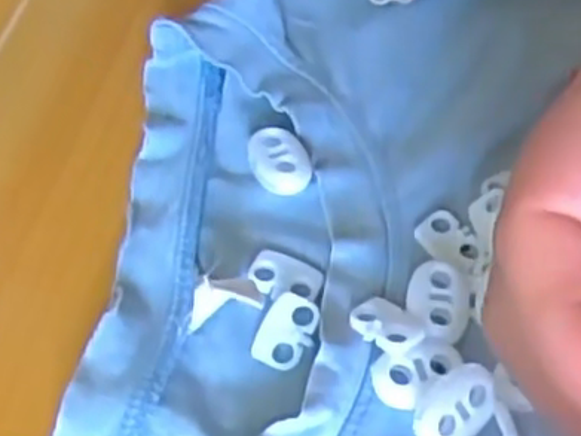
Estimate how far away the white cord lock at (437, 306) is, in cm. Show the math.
Endpoints: (437, 260), (437, 338)
Physical size ~ 1.9 cm
Apparent size = 338 - 260 = 78 px
Focal length ~ 920 px
Distance = focal length * physical size / apparent size = 920 * 1.9 / 78 = 22.4 cm
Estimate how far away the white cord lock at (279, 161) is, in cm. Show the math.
Endpoints: (280, 127), (280, 195)
Physical size ~ 1.8 cm
Apparent size = 195 - 127 = 68 px
Distance = focal length * physical size / apparent size = 920 * 1.8 / 68 = 24.4 cm
